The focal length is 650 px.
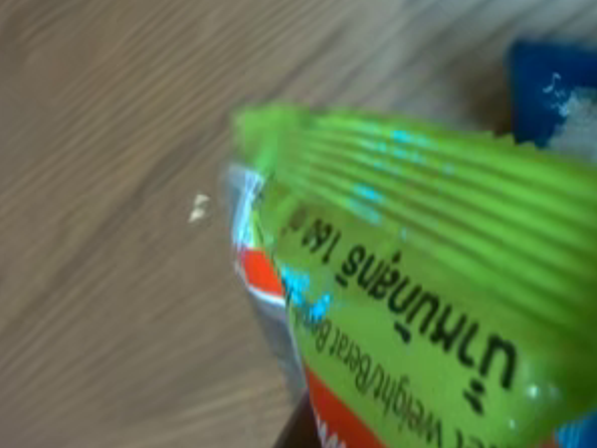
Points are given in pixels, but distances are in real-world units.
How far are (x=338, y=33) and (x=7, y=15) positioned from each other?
0.18 m

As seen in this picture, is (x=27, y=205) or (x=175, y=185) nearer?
(x=175, y=185)

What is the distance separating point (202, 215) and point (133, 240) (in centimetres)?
4.8

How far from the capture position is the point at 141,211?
1.116 feet

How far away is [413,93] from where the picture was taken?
9.93 inches

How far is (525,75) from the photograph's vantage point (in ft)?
0.70

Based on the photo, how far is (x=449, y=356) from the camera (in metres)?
0.07

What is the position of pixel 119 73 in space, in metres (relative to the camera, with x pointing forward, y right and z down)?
(0.317, -0.085, -0.073)

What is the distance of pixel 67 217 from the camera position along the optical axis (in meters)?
0.37

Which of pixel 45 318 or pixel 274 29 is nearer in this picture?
pixel 274 29

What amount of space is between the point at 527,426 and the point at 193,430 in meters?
0.34

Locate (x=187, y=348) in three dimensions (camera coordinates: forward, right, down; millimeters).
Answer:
(358, -57, 65)

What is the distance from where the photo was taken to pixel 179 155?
0.32 meters

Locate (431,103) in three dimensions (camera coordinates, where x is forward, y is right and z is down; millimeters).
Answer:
(250, 52, -47)

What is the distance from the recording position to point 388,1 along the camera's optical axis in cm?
24.4

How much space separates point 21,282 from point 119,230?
9.1cm

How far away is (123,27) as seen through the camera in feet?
1.00

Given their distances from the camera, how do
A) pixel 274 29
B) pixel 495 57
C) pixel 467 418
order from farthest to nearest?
1. pixel 274 29
2. pixel 495 57
3. pixel 467 418

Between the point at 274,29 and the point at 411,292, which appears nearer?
the point at 411,292

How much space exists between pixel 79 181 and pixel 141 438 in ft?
0.51

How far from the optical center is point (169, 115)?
311 mm

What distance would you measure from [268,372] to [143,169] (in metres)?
0.12

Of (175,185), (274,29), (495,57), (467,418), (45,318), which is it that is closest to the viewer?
(467,418)
